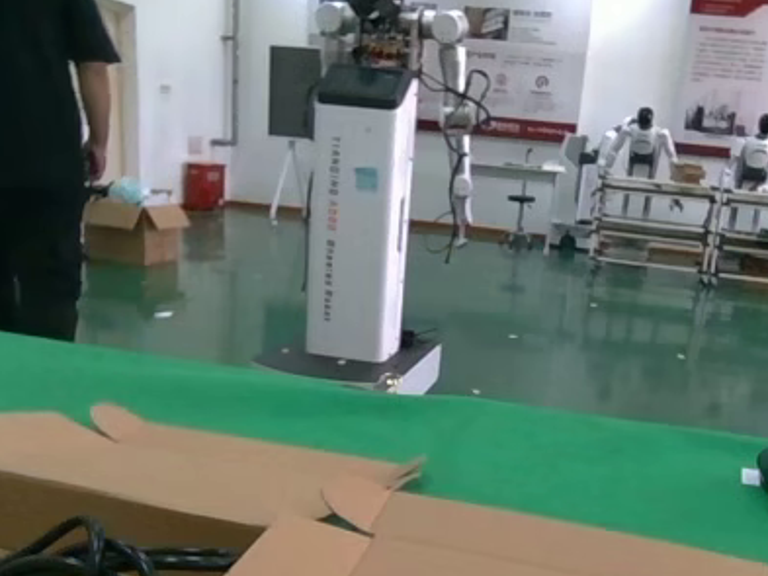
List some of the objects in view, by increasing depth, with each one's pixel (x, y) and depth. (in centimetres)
- brown cardboard box: [116, 233]; 517.1 cm
- white robot: [647, 143]; 610.6 cm
- brown cardboard box: [682, 172]; 616.1 cm
- red box: [204, 190]; 666.1 cm

